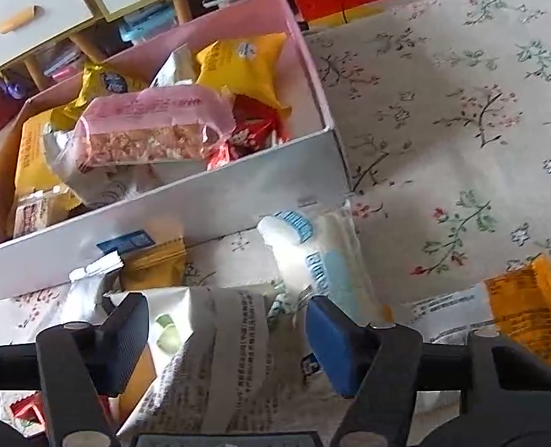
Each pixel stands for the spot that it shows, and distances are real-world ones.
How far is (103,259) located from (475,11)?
32.0 centimetres

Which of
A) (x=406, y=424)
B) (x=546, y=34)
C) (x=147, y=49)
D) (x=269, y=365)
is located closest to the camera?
(x=406, y=424)

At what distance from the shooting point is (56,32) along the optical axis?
990 mm

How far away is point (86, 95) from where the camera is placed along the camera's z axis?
1.060 ft

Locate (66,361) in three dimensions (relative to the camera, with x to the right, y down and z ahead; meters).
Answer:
(-0.037, 0.026, 0.077)

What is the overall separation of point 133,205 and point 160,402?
0.112 m

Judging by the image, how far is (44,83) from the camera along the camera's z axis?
1154 mm

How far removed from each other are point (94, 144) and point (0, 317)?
0.148 meters

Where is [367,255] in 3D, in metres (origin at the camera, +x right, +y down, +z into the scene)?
(0.043, 0.015, 0.220)

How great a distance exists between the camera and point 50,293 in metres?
0.278

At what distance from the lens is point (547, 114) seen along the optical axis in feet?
0.769

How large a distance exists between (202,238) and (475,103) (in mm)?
177

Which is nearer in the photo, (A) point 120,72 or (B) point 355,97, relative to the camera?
(B) point 355,97

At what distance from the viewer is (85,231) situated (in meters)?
0.240

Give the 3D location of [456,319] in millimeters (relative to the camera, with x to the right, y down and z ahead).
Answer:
(71, 38, 173)

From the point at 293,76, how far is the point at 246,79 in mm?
67

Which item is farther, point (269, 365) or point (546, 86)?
point (546, 86)

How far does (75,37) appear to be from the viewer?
103.9 centimetres

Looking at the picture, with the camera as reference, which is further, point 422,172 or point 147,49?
point 147,49

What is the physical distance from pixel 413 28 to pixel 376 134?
11.9 cm

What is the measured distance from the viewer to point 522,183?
0.703 ft

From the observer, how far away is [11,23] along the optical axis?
3.076 ft

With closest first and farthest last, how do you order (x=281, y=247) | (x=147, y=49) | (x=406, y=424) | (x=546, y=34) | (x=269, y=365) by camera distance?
(x=406, y=424), (x=269, y=365), (x=281, y=247), (x=546, y=34), (x=147, y=49)
